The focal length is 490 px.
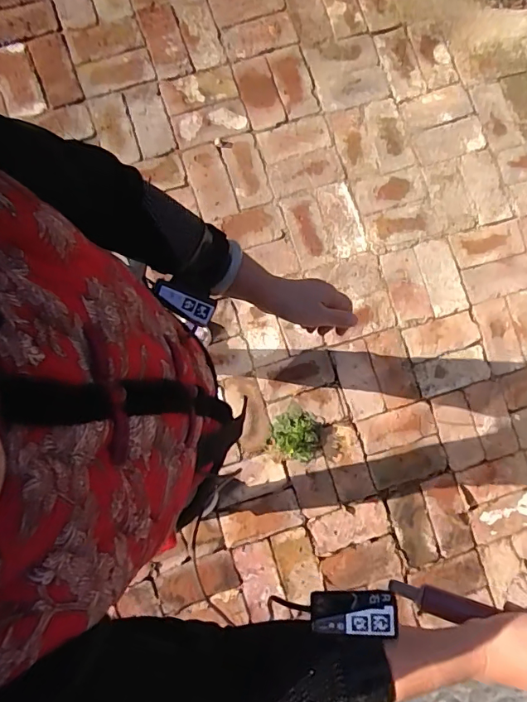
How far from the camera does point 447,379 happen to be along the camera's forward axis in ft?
5.24

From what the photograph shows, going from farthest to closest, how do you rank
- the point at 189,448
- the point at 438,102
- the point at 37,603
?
the point at 438,102 → the point at 189,448 → the point at 37,603

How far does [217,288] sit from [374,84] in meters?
1.46

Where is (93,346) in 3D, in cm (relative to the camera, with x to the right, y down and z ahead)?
(-10.1, -0.3, 28.9)

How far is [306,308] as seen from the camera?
1.906 ft

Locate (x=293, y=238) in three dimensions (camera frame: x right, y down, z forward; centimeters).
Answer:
(10.1, -37.4, 161.5)

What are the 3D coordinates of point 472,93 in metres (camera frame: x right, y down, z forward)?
(0.736, -0.908, 1.707)

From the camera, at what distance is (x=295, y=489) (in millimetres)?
1534

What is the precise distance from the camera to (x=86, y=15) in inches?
64.36

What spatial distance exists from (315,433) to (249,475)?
0.24 metres

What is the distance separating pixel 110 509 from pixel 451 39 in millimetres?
2013

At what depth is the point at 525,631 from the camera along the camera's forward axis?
0.40 m

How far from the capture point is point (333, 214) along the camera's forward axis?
161.3 cm

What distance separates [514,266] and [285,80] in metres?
0.99

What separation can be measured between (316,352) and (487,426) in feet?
2.01

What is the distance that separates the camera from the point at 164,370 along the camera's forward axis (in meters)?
0.35

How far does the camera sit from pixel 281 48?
5.451ft

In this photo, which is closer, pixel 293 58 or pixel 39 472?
pixel 39 472

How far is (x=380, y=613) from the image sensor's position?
386 millimetres

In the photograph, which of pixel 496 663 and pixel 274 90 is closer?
pixel 496 663

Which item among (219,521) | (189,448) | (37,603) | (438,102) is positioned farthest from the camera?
(438,102)

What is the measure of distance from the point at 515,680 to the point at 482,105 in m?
1.83

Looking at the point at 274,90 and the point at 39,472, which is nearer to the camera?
the point at 39,472
